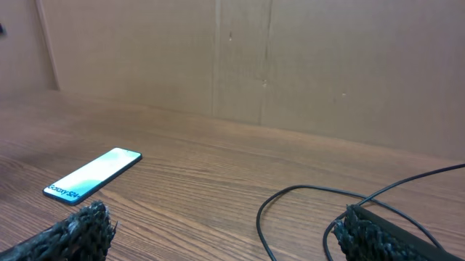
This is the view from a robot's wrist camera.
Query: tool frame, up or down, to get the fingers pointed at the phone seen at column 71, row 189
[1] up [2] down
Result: 2
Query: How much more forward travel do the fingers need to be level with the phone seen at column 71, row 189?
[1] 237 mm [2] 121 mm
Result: 1
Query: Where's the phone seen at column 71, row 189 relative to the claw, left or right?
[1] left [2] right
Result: 1
